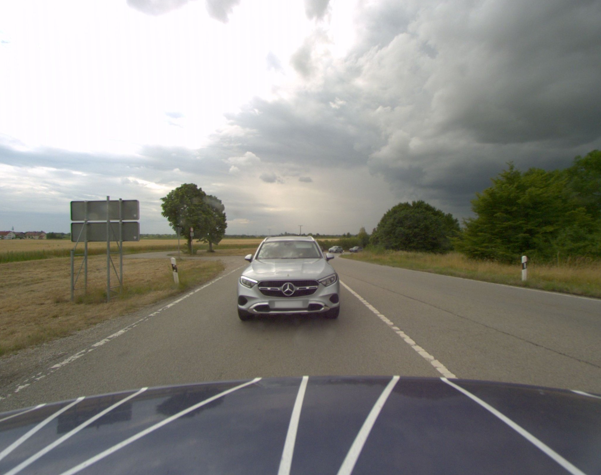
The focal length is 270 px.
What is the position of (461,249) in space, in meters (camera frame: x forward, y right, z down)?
(19.15, 11.71, 0.90)

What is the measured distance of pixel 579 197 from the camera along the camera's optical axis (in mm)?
18704

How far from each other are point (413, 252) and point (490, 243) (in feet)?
41.5

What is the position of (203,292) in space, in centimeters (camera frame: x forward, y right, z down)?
(866, -310, 177)

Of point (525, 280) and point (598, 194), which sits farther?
point (598, 194)

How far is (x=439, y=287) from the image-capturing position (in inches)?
378

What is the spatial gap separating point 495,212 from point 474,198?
2696 mm

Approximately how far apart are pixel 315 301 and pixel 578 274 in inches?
438

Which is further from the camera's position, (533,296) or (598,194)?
(598,194)

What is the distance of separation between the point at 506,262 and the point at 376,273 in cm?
948

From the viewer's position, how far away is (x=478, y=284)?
10526 mm

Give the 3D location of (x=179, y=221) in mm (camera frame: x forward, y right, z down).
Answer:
(30523, -13542, -1733)

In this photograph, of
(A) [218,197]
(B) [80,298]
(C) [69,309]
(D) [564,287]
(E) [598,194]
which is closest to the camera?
(C) [69,309]

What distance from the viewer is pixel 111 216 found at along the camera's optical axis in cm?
812

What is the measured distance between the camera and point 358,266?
60.7 feet

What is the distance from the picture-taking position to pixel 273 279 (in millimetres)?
4634

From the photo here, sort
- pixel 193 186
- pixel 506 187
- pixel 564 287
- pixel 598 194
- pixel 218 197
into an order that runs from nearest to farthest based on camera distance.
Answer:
pixel 564 287, pixel 506 187, pixel 598 194, pixel 193 186, pixel 218 197

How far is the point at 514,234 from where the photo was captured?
16719 millimetres

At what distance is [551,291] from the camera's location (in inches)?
326

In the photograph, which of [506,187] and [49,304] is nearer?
[49,304]

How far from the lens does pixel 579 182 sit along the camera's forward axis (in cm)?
1852

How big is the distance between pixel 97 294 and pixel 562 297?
13885mm

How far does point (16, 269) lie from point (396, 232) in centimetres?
3426
